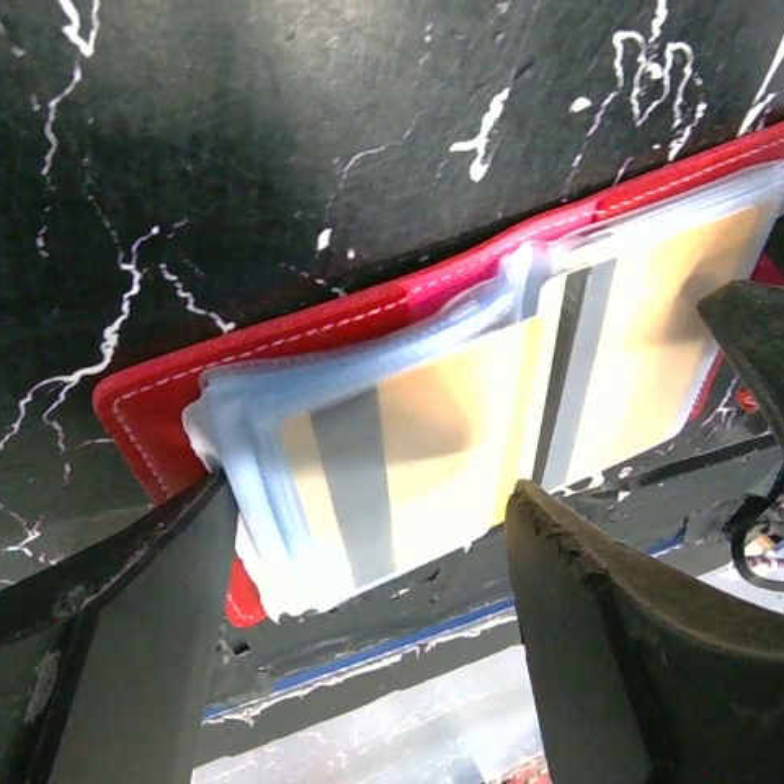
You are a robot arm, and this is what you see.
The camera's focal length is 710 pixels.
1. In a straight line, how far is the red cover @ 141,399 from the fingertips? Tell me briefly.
5.0cm away.
